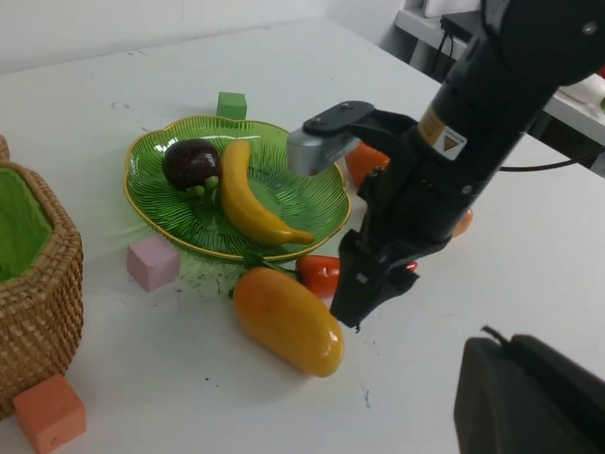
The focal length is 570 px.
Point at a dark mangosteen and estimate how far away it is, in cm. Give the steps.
Location: (190, 163)
Edges: (162, 168), (221, 168)
Span in the image = 221 - 162 = 59 px
Actual span ≈ 6.1 cm
Distance = focal length × actual span / span in the image = 570 × 6.1 / 59 = 58.9 cm
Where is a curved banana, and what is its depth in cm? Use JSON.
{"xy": [244, 195], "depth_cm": 57.7}
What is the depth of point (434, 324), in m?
0.559
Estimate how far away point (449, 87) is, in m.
0.321
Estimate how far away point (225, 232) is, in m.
0.582
